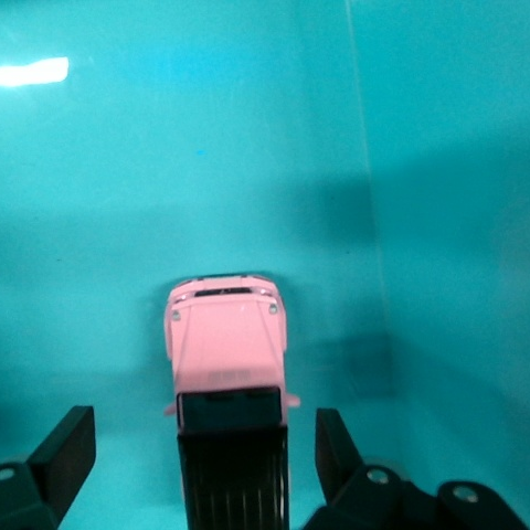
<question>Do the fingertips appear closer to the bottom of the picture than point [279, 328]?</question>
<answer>Yes</answer>
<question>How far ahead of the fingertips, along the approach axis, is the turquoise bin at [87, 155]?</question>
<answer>Approximately 30 millimeters</answer>
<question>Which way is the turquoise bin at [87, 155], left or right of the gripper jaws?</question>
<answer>Left</answer>
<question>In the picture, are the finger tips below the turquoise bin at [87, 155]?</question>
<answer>Yes</answer>
